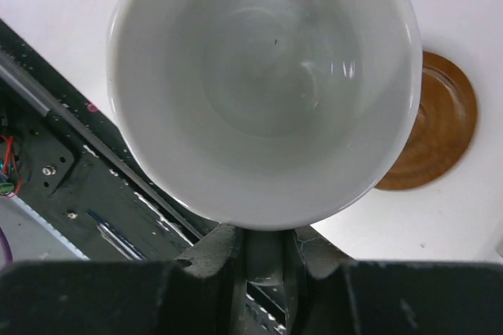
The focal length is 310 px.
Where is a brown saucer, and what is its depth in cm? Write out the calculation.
Pixel: (441, 134)
Edge pixels: (415, 187), (457, 67)
Apparent span = sqrt((457 - 415)^2 + (187 - 67)^2) = 127 px
Real span ≈ 9.4 cm
Depth = focal length * real span / apparent span = 310 * 9.4 / 127 = 22.9 cm
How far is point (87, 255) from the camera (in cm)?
34.7
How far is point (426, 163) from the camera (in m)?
0.241
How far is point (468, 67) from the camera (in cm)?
22.1
